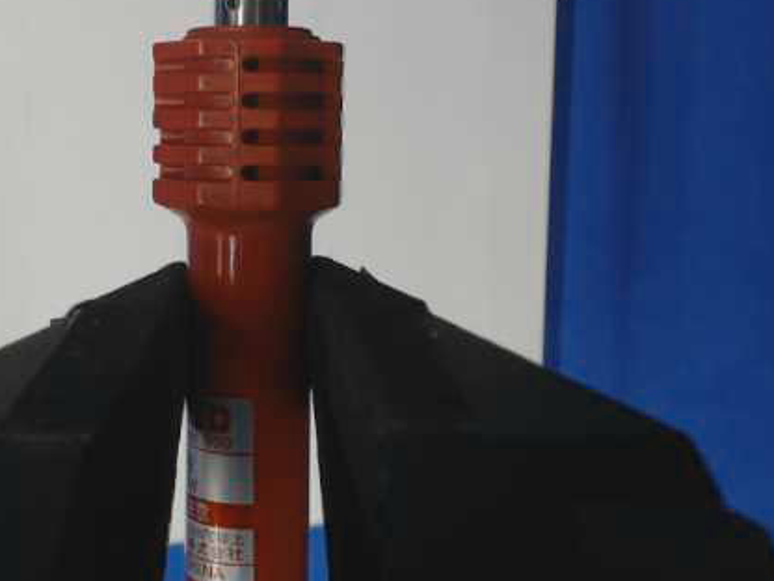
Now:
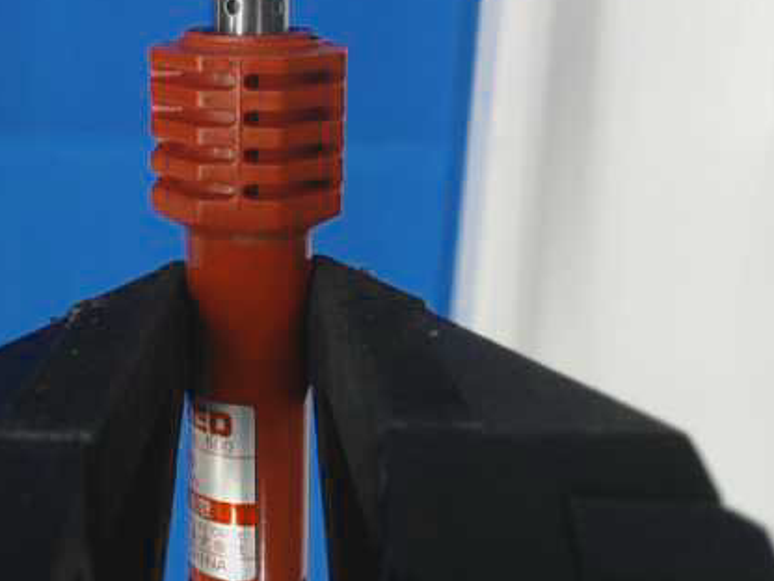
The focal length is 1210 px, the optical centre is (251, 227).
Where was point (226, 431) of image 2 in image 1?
moved
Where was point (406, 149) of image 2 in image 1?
out of view
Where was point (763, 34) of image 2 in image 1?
out of view
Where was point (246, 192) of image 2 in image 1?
moved
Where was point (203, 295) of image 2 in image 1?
moved
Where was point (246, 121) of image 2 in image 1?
moved
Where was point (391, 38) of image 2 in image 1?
out of view
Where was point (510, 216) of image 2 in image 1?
out of view
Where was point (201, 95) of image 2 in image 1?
moved
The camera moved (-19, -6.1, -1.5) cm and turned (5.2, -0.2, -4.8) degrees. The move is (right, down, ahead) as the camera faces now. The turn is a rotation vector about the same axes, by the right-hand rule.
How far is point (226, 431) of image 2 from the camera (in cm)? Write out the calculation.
In image 1: it moved, so can't triangulate
Depth by eye: about 15.4 cm
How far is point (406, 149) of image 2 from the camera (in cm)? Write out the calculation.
In image 1: out of view, so can't triangulate
Depth by eye: about 30.3 cm
